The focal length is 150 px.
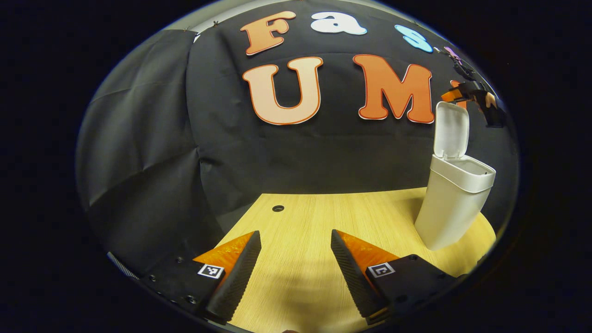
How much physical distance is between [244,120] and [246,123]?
17 mm

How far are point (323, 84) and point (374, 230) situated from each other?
2.003ft

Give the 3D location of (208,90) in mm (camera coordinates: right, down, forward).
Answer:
(-371, -377, 480)

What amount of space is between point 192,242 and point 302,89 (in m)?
0.836

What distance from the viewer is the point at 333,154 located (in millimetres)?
579

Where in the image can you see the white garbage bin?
(455, 199)

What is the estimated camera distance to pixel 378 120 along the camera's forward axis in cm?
48.0

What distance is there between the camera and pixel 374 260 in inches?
3.14

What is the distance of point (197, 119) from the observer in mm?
502

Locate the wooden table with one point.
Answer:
(314,217)

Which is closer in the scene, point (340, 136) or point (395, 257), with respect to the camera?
point (395, 257)

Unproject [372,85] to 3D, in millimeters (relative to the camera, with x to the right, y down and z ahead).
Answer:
(287, -346, 414)

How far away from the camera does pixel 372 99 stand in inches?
17.42

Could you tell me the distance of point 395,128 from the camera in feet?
1.546

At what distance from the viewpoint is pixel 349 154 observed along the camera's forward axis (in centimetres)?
56.7

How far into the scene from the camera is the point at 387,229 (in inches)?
15.74

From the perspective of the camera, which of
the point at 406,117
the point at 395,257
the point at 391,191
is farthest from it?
the point at 391,191

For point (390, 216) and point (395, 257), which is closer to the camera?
point (395, 257)

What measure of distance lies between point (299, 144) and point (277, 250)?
449 mm
